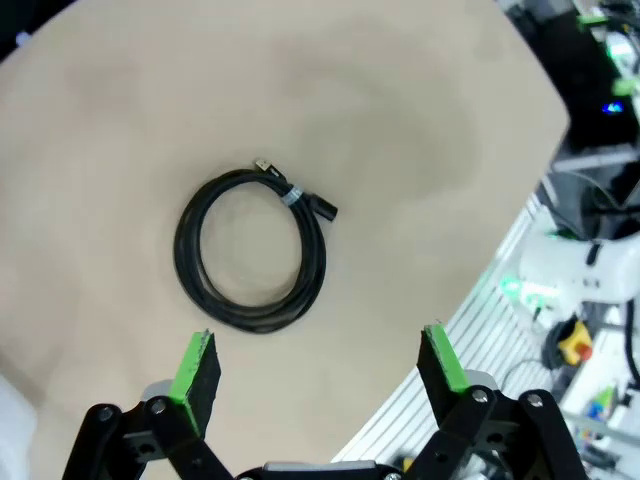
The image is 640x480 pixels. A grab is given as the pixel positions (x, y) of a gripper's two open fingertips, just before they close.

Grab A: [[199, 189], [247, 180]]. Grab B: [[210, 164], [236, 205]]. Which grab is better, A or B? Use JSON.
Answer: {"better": "B", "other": "too_narrow"}

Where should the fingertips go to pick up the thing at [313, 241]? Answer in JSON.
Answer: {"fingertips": [[247, 342], [248, 293]]}

